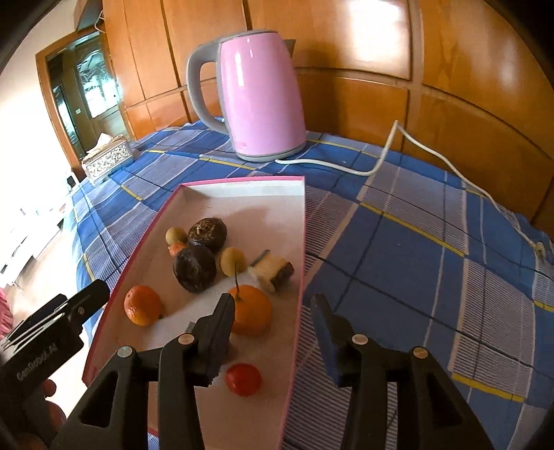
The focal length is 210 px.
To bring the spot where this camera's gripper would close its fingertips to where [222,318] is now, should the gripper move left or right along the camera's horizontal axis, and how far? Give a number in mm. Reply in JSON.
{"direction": "left", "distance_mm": 24}

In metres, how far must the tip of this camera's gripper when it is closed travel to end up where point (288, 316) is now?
0.049

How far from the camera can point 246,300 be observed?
147 millimetres

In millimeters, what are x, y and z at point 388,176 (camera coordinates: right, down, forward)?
(189, -107, 298)

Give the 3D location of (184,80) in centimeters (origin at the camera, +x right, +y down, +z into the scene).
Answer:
(-31.1, -57.3, 54.9)

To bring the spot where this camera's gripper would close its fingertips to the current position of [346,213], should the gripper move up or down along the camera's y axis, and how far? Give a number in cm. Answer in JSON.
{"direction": "up", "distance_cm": 7.1}

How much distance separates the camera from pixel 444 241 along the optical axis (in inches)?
8.05

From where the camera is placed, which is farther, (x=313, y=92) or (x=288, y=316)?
(x=313, y=92)

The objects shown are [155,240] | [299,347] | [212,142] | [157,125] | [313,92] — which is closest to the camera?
[299,347]

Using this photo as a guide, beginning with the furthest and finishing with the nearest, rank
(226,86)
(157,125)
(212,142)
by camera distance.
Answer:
(157,125)
(212,142)
(226,86)

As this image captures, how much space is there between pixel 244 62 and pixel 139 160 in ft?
1.522

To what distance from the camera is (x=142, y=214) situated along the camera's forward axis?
0.312 meters

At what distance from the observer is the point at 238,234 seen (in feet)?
0.789

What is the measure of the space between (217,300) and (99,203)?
17.50 inches

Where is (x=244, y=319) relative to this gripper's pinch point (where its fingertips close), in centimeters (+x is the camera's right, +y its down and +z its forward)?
(-2.1, 1.8, 1.3)

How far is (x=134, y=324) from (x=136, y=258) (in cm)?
7.6

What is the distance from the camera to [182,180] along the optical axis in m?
0.366

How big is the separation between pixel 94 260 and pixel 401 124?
23.63 inches

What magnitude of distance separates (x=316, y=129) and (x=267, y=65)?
0.766ft

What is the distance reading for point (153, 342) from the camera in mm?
161

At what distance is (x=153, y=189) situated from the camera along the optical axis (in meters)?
0.368

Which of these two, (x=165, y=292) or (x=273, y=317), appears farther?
(x=165, y=292)

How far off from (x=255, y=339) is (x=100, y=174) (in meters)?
0.654

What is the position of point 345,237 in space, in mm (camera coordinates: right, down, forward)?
(79, -4, 224)

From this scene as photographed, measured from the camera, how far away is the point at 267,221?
248 millimetres

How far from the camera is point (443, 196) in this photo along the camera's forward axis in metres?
0.256
